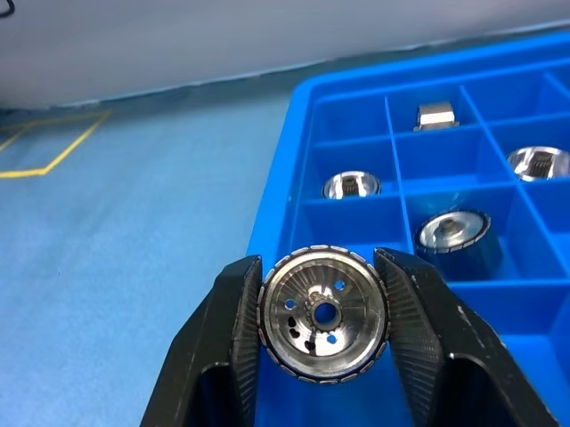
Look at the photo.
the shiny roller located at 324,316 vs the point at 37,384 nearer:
the shiny roller located at 324,316
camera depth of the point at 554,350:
131 mm
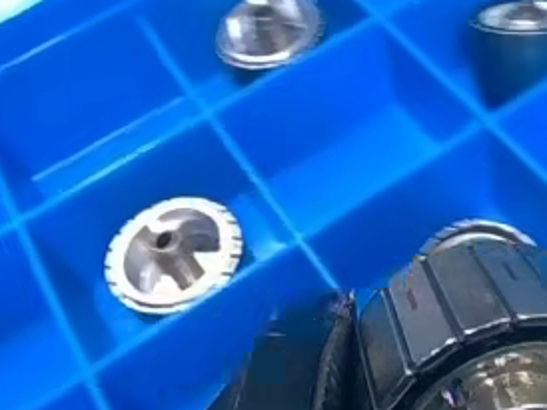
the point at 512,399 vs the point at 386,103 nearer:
the point at 512,399
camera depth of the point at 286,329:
83 mm
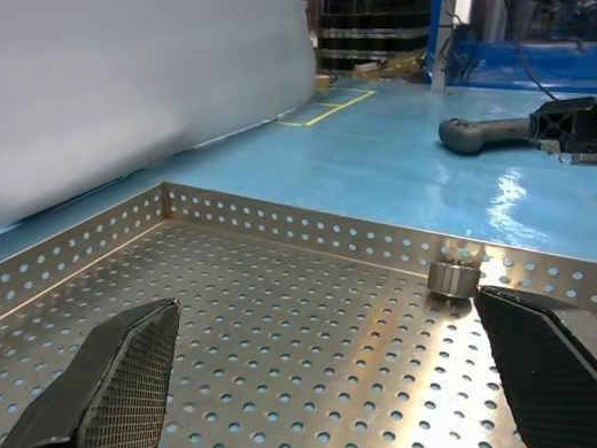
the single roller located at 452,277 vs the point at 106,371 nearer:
the point at 106,371
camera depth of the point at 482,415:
249 mm
